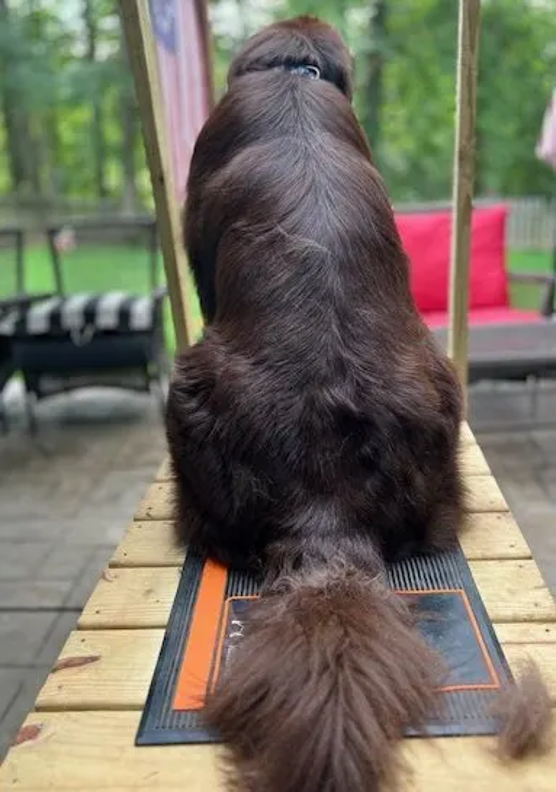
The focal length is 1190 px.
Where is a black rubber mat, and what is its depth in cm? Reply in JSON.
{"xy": [224, 628], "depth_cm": 151.6}
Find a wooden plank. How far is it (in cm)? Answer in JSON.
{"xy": [169, 553], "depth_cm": 174.5}
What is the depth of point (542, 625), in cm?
152.6
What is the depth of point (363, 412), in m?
1.564
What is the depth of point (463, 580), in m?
1.613
